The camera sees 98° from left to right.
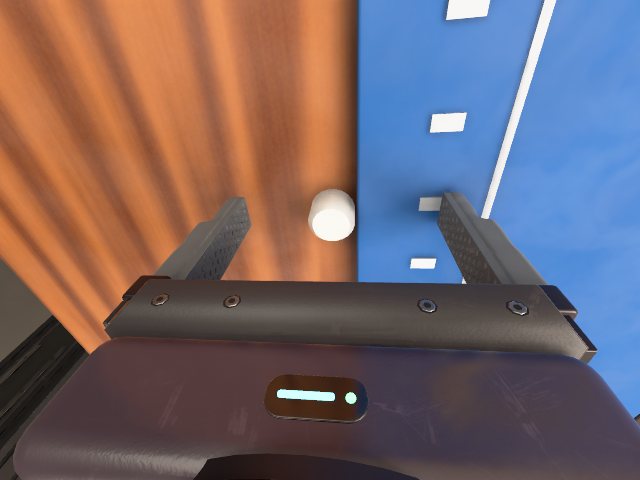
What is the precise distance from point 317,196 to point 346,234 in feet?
0.098

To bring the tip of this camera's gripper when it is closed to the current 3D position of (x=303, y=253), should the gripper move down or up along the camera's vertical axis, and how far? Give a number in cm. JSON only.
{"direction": "down", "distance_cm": 2.7}

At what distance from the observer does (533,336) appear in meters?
0.060

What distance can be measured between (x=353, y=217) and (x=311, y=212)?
2.5 cm

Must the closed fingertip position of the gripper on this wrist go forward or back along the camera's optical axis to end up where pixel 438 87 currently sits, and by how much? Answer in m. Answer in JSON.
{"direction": "back", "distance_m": 0.037}

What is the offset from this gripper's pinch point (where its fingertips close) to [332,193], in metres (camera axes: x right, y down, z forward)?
(-0.004, -0.010, 0.004)

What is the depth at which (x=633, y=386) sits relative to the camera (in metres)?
0.235

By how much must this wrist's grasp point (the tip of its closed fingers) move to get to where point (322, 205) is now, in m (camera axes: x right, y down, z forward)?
(-0.010, -0.002, -0.004)

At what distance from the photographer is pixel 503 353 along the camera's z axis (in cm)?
5.8

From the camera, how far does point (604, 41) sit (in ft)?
0.364

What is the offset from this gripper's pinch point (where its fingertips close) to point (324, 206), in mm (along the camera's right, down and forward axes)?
(-9, -2, -4)

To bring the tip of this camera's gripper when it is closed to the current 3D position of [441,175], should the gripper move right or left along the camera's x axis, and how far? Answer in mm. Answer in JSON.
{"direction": "right", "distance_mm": 53}

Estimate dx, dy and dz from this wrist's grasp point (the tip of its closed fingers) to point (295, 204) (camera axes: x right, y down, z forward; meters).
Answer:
(-0.028, -0.005, 0.017)

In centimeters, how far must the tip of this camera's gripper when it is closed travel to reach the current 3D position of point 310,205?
2.5

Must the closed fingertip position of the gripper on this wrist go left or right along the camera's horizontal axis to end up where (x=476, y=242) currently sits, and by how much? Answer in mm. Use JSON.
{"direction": "right", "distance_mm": 51}

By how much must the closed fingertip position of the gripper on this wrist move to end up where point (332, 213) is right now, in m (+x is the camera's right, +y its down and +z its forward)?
(-0.005, 0.002, -0.004)

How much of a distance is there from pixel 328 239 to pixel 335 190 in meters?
0.030

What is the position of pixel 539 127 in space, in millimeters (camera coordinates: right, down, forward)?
(103, -53, 131)

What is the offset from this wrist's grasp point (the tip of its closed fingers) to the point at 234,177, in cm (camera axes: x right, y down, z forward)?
(-6.5, -2.1, 1.1)

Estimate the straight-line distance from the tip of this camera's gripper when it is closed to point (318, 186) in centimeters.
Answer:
2.2
